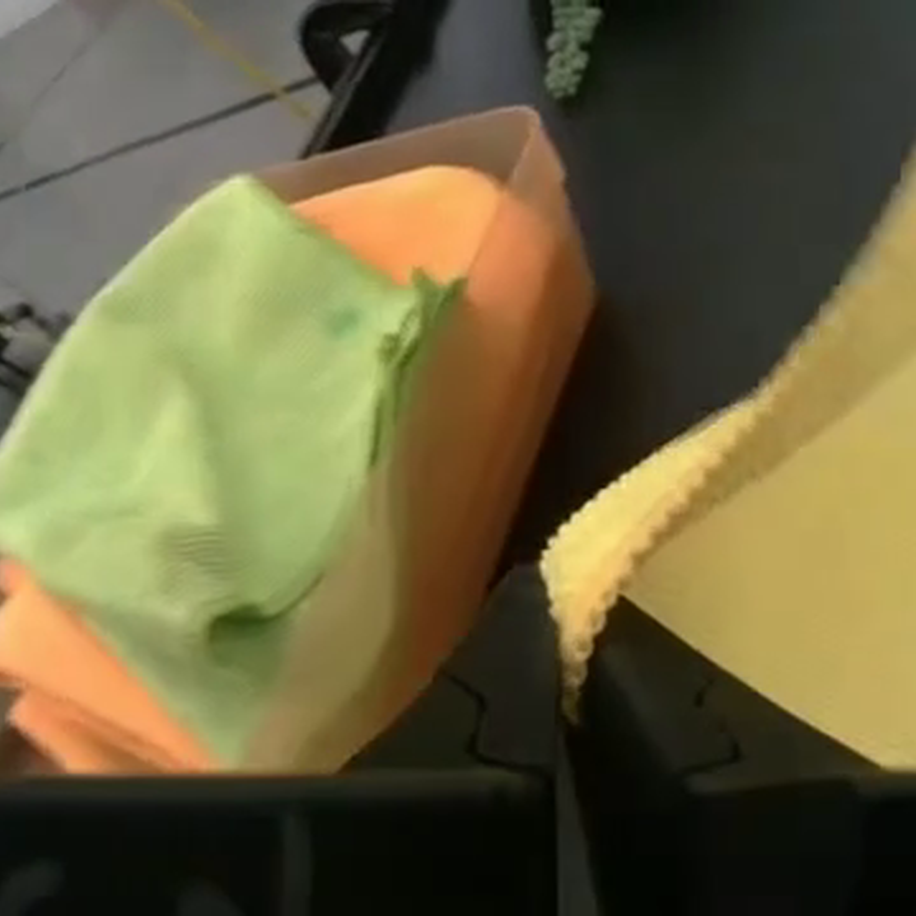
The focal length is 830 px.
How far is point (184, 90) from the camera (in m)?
3.427
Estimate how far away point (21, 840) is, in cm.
3.5
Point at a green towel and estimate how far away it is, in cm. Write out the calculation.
Position in the image: (171, 484)
Endpoints: (99, 633), (313, 227)
Size in the image = √((313 - 99)² + (633 - 227)²) = 459 px
Actual size ≈ 13.1 cm
Depth = focal length · actual size / size in the image = 830 · 13.1 / 459 = 23.7 cm
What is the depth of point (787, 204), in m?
0.268
